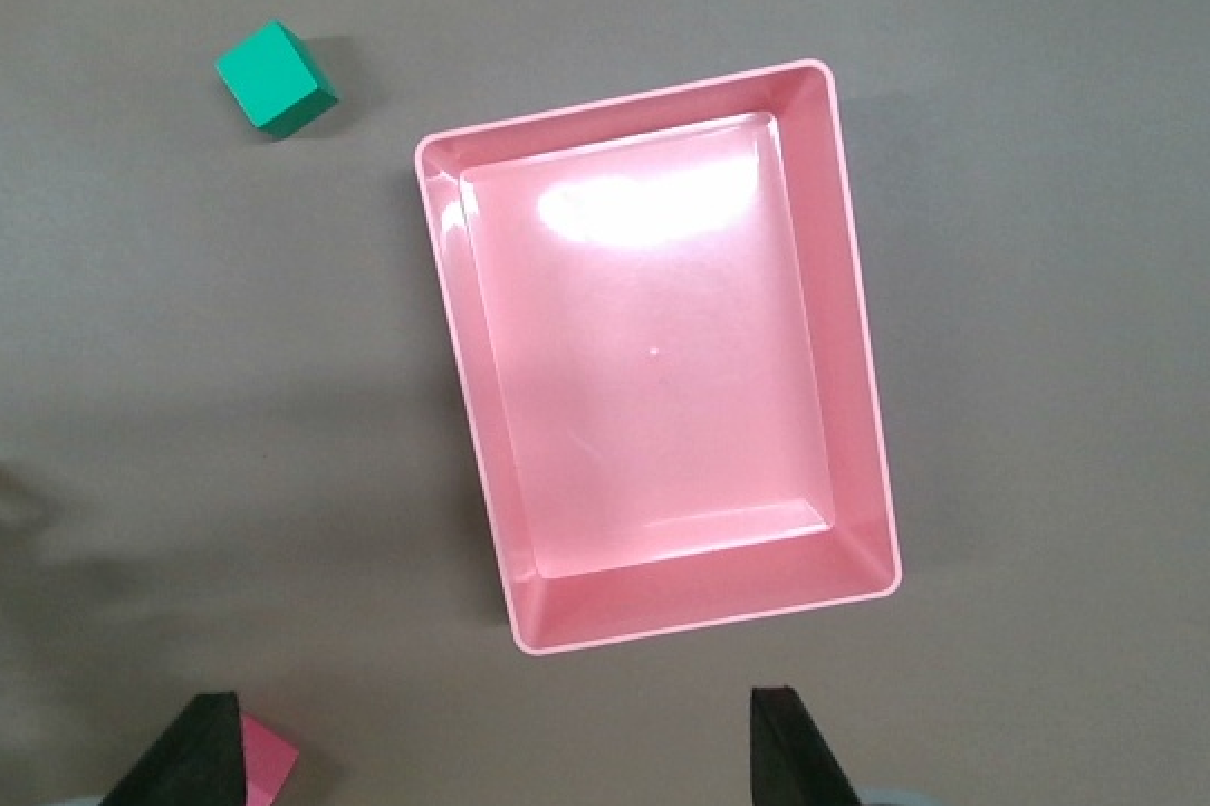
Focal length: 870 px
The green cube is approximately 2 in in width.
